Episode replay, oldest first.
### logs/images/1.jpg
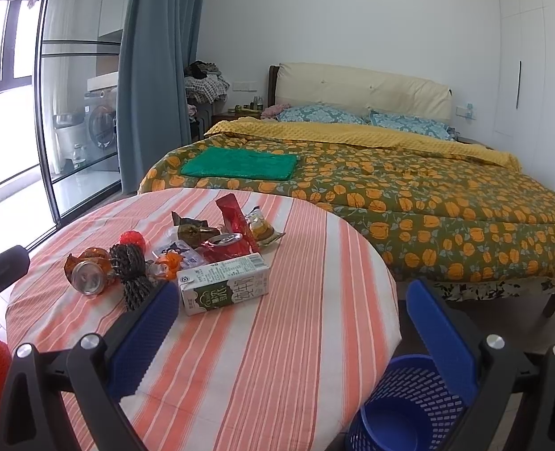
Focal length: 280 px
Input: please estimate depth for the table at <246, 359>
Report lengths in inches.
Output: 11.1in
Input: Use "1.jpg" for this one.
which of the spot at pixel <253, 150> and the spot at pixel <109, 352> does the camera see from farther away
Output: The spot at pixel <253, 150>
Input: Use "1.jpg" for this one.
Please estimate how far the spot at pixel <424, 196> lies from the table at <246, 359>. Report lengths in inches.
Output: 26.5in
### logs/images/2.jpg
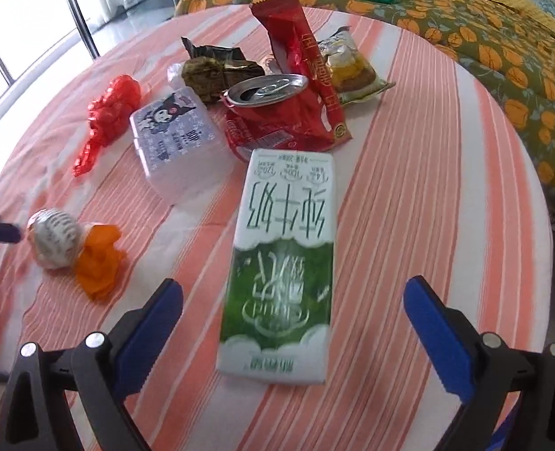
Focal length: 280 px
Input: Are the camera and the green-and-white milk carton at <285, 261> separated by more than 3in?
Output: Yes
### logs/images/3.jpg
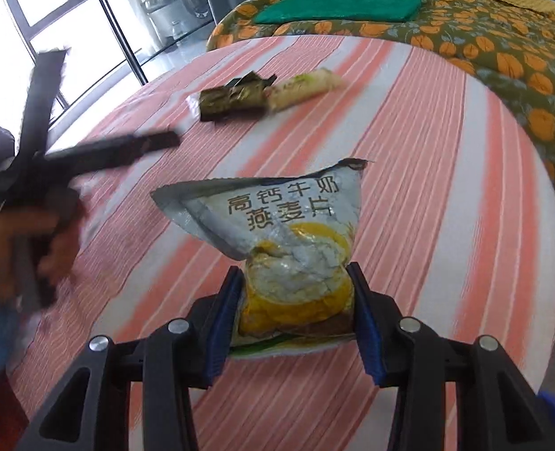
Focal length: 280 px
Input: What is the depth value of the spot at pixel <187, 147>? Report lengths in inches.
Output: 11.0in
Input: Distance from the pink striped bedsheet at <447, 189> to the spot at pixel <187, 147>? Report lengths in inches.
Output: 10.0in
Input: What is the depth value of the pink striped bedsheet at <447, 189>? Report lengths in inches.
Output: 6.8in
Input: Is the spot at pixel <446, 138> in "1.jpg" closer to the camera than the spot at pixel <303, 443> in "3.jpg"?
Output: No
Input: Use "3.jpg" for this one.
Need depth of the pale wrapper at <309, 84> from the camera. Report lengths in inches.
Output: 10.5in
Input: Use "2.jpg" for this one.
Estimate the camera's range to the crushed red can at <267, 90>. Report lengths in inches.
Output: 6.3in
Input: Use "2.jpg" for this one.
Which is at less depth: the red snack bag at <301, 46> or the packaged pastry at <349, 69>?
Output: The red snack bag
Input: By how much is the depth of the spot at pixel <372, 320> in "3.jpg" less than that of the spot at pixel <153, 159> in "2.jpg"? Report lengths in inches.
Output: 3.4in
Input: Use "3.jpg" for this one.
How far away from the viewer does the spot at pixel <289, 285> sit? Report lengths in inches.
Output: 3.8in
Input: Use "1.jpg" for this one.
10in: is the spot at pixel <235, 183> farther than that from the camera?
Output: Yes
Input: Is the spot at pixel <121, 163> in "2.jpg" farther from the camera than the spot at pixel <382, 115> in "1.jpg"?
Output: No
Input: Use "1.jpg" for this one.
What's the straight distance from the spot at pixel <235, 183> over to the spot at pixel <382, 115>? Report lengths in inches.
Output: 75.3in
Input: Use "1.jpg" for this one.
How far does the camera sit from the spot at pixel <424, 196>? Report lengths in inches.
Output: 28.2in
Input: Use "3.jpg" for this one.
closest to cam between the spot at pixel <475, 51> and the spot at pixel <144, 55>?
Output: The spot at pixel <475, 51>
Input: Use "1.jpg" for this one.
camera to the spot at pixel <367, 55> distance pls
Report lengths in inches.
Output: 83.4in
